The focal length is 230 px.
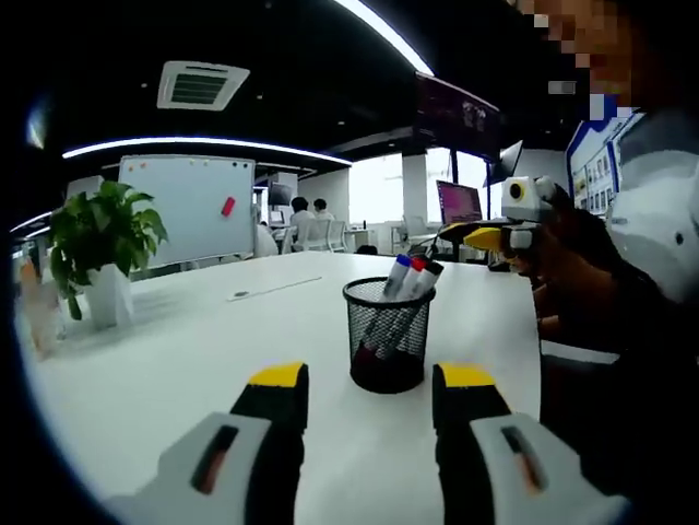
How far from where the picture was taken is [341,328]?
14.05 inches

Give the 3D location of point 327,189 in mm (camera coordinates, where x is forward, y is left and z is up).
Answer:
(6082, 1058, 2116)

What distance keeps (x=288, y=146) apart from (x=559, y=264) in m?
4.851

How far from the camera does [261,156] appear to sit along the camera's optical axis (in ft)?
15.720

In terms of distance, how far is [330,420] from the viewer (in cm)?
16.8

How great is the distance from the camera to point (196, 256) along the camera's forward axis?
105.1 centimetres

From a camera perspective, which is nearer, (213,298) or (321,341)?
(321,341)

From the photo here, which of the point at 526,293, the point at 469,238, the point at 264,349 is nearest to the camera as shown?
the point at 469,238

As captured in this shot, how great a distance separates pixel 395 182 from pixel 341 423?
5.496 m

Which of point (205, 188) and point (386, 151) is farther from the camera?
point (386, 151)

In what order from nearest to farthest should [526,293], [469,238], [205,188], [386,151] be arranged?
1. [469,238]
2. [526,293]
3. [205,188]
4. [386,151]

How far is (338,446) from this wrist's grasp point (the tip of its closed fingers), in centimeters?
9.2

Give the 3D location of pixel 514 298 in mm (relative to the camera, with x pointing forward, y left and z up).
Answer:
(447, -343, -72)

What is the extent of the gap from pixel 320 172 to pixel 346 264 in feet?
19.657

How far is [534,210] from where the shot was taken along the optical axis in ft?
0.824

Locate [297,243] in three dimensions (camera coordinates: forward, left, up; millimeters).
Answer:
(3009, 912, 311)

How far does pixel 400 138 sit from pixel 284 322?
5.007m

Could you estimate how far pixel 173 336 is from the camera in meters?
0.278

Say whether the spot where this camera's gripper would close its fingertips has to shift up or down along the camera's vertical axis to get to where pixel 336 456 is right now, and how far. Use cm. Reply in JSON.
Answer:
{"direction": "down", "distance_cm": 9.1}

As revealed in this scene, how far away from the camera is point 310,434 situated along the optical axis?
0.488 ft

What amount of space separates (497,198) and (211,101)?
4.780m

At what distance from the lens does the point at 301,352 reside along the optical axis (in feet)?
0.923

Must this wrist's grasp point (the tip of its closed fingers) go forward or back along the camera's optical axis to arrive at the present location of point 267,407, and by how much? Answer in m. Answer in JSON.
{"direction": "back", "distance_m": 0.054}

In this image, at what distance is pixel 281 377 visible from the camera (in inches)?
3.62

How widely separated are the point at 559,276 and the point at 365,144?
5.086 metres

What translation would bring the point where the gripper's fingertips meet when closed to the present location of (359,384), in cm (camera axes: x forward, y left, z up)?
(9.1, 0.3, -7.0)

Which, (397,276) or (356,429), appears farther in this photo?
(397,276)
